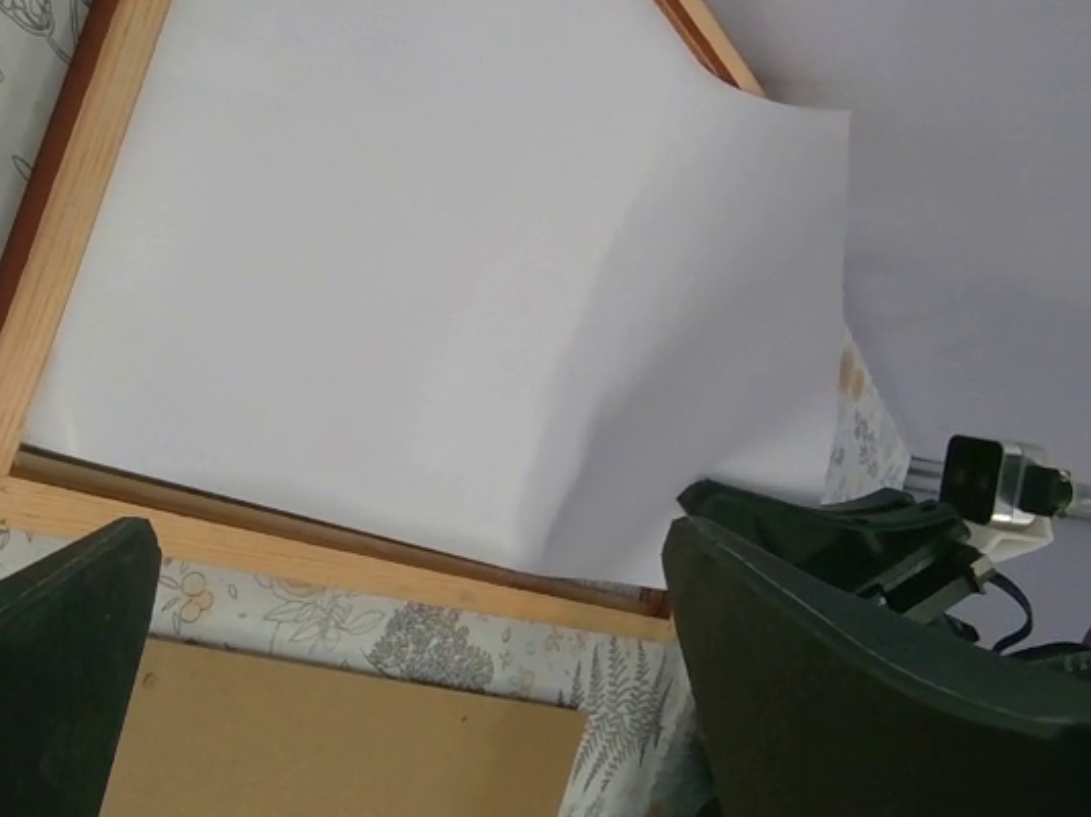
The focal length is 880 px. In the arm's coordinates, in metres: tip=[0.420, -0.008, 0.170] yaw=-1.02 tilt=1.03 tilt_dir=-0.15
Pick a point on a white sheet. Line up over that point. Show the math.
White sheet: at (456, 305)
Where the gripper would land: (32, 423)
Offset right in the image ≈ 0.185 m
Offset up in the image ≈ 0.030 m
Image right, in the arm's axes = (cos(yaw), sin(yaw)) = (cos(-1.02), sin(-1.02)) = (0.523, -0.852)
Image up, in the arm's axes = (-sin(yaw), cos(yaw)) = (0.852, 0.523)
Move = offset right × image right + offset up × image up = 0.185 × (0.523, -0.852) + 0.030 × (0.852, 0.523) = (0.122, -0.142) m
Goal = tip + move = (0.420, -0.008) + (0.122, -0.142) = (0.542, -0.150) m
Length of the move = √(0.122² + (-0.142)²) = 0.187 m
Lined up before moving (within 0.02 m)? 0.187 ≥ 0.02, so no
